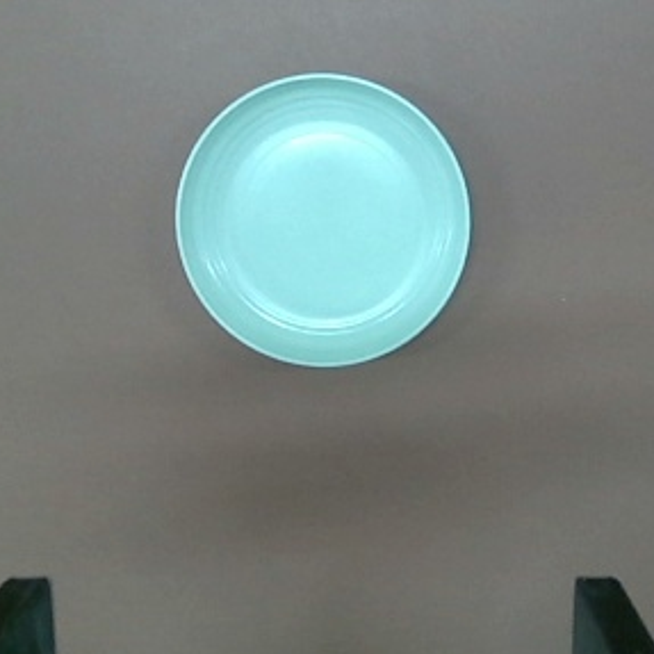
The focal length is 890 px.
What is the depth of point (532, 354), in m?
0.63
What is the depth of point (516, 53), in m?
0.60
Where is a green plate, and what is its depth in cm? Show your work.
Position in the image: (322, 194)
Edge pixels: (176, 219), (468, 219)
Span in the image = 468 - 176 = 292 px
Real span ≈ 19.6 cm
Depth = focal length * real span / span in the image = 890 * 19.6 / 292 = 59.7 cm
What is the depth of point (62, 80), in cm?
60.2
